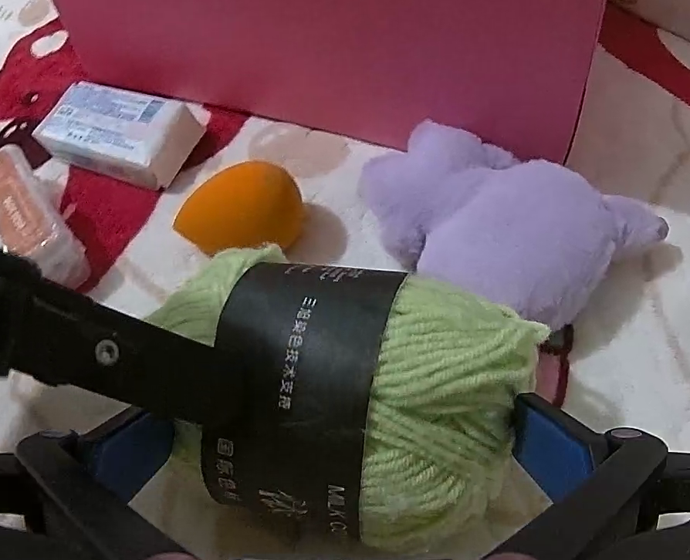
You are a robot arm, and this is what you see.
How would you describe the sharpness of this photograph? Somewhat soft and grainy
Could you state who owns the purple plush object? The photograph does not show who owns the purple plush object, so I cannot tell.
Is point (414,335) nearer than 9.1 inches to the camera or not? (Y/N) Y
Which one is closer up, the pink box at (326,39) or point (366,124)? Of point (366,124) and the pink box at (326,39), the one nearer the lens is the pink box at (326,39).
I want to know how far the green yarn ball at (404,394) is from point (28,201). The straight-line distance between the green yarn ball at (404,394) and point (28,201) is 7.6 inches.
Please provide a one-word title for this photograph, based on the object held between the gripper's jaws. Yarn
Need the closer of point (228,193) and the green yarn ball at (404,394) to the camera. In the depth comparison of point (228,193) and the green yarn ball at (404,394), the closer one is the green yarn ball at (404,394).
